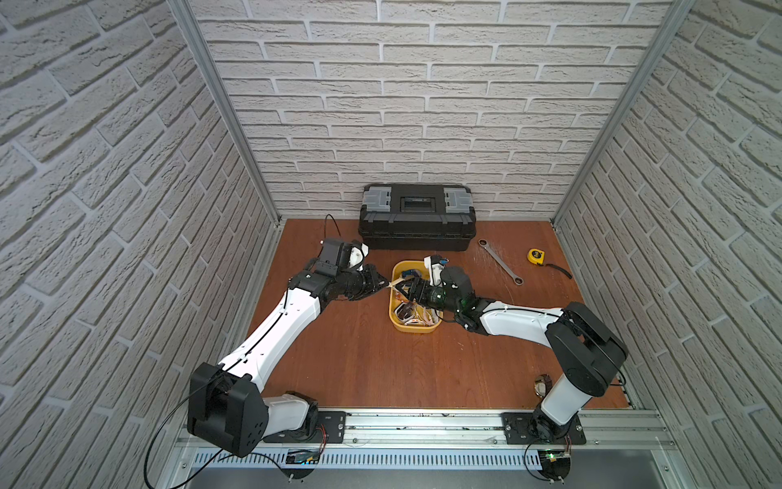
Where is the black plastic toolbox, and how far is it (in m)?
(405, 216), 0.996 m
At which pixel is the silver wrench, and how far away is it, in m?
(483, 242), 1.147 m
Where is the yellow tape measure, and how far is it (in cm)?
(537, 256), 108.8 cm
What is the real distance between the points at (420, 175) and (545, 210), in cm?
56.6
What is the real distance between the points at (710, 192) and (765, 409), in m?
0.429
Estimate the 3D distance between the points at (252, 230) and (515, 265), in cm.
98.6
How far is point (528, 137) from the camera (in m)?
0.999
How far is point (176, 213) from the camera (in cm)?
71.3
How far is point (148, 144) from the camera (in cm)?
62.6
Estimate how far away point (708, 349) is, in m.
0.647
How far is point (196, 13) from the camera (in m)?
0.731
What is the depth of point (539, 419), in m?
0.669
